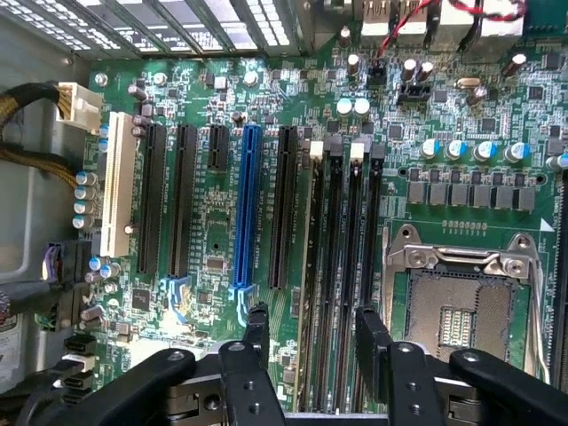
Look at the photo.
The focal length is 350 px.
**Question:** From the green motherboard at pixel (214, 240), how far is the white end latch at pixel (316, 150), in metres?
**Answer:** 0.081 metres

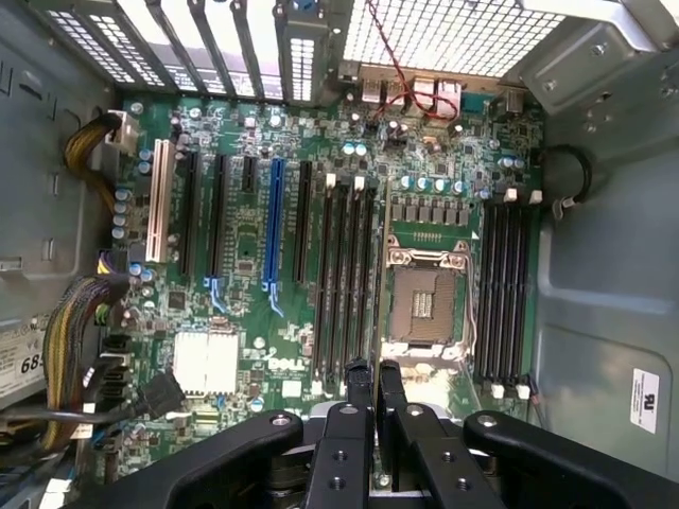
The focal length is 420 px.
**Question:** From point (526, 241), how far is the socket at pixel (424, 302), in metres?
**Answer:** 0.094 metres

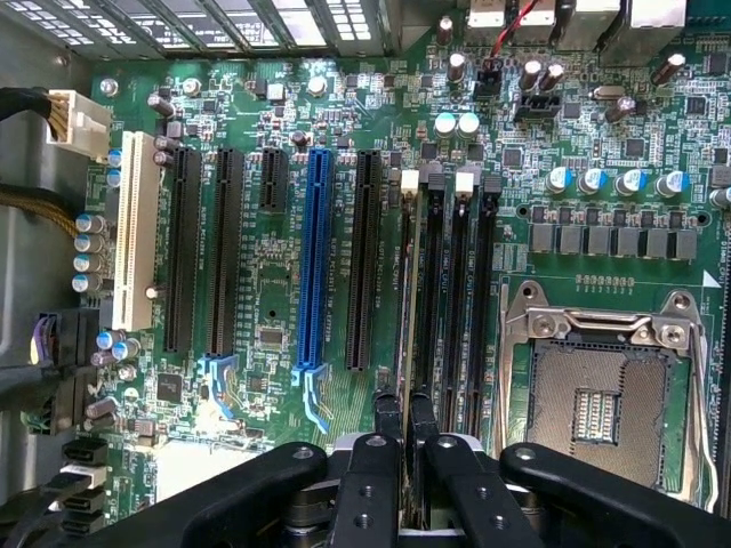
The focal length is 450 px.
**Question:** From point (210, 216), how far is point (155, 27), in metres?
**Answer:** 0.078 metres

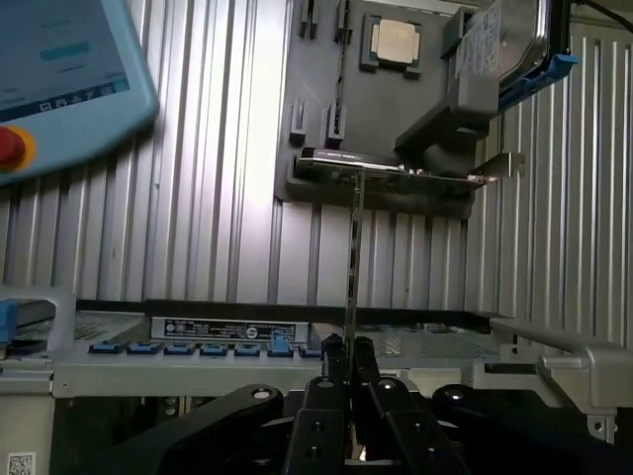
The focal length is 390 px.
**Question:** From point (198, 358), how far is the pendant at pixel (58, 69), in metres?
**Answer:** 0.284 metres

